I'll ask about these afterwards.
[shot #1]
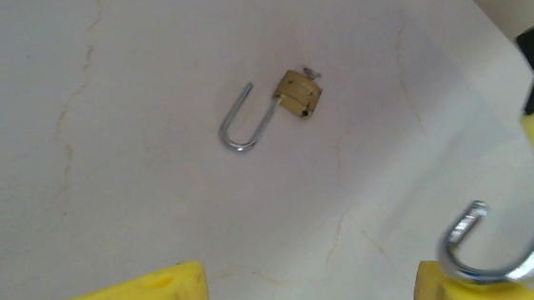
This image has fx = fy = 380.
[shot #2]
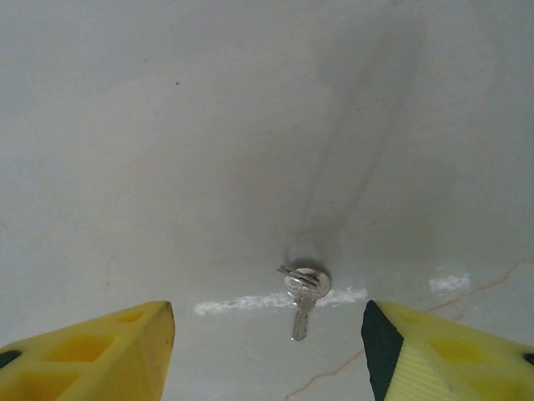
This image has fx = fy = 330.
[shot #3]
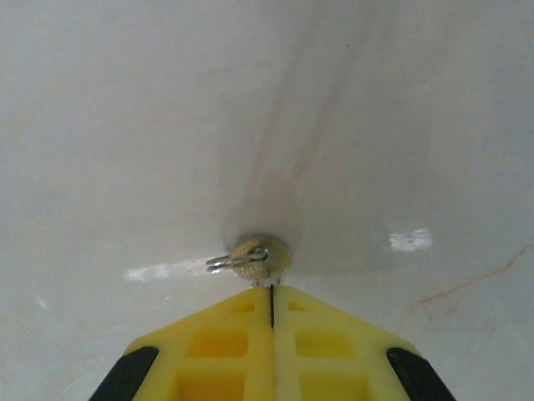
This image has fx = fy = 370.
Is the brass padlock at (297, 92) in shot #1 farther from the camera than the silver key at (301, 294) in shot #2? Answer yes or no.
yes
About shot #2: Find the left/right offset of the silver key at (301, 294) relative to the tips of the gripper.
1.2cm to the right
